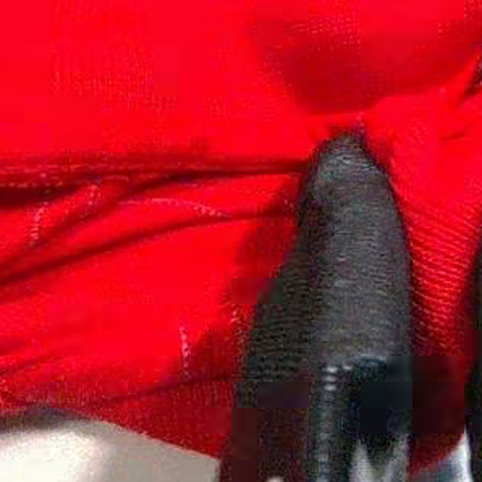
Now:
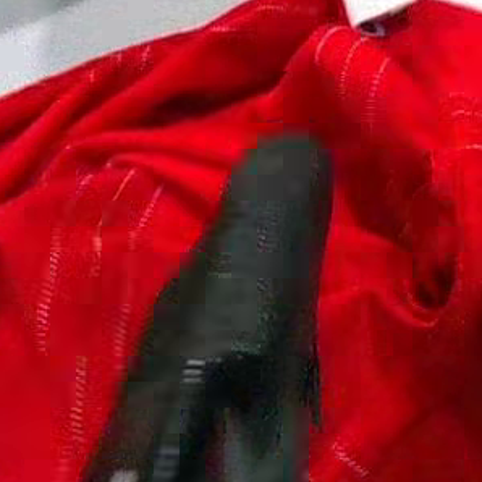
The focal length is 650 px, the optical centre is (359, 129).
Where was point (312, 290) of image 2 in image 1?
on the gripper
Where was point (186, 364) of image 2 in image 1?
on the gripper
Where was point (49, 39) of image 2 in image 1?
out of view
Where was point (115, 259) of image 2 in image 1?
out of view
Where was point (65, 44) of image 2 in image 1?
out of view
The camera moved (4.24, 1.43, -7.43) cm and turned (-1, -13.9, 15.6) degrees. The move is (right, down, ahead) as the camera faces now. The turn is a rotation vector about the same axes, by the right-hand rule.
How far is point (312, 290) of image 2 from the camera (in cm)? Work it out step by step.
In image 1: it moves with the camera, so can't triangulate
Depth by eye ~ 7.2 cm
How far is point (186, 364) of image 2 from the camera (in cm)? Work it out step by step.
In image 1: it moves with the camera, so can't triangulate
Depth by eye ~ 5.8 cm
